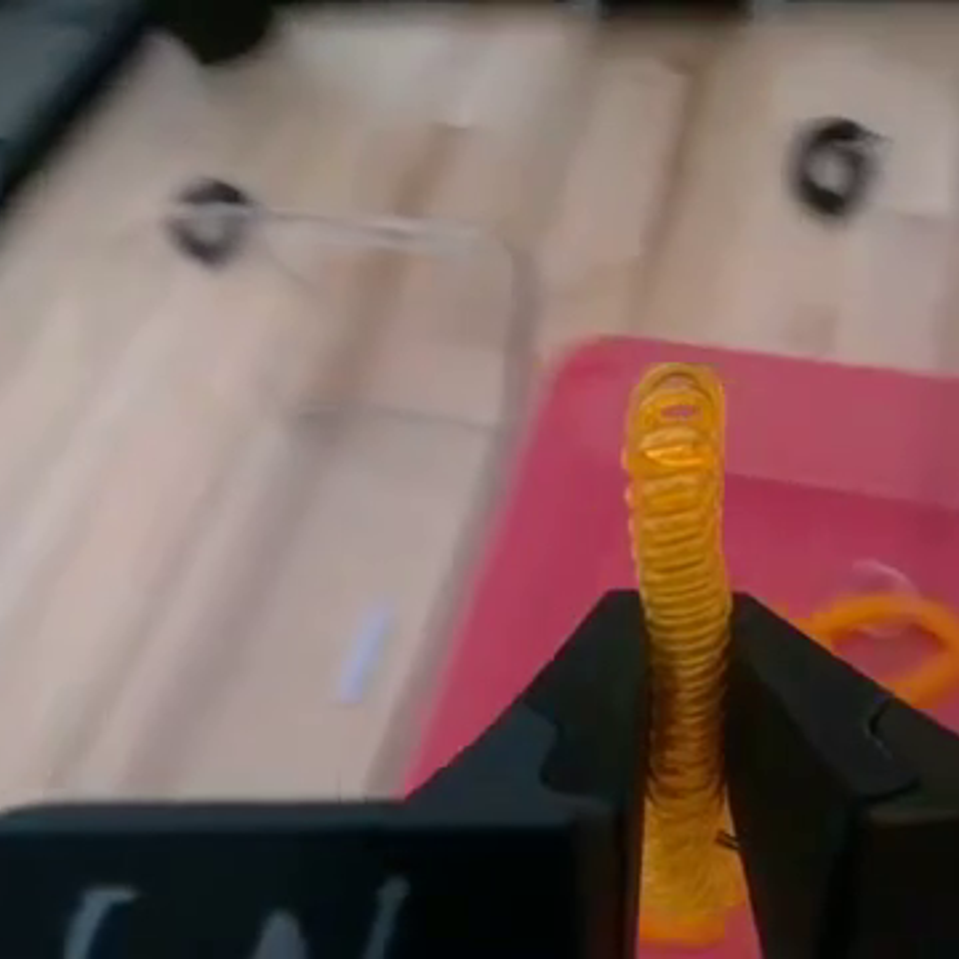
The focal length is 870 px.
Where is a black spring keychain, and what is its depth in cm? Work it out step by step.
Pixel: (837, 150)
Edge pixels: (794, 147), (872, 186)
Size in pixels = sqrt((872 - 794)^2 + (186 - 147)^2) = 87 px
True size: about 4.7 cm
Depth = focal length * true size / size in pixels = 870 * 4.7 / 87 = 47.0 cm
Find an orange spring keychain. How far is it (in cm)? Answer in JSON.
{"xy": [688, 773], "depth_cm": 9.6}
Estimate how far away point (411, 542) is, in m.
0.37
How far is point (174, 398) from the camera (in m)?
0.42
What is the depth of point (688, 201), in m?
0.45
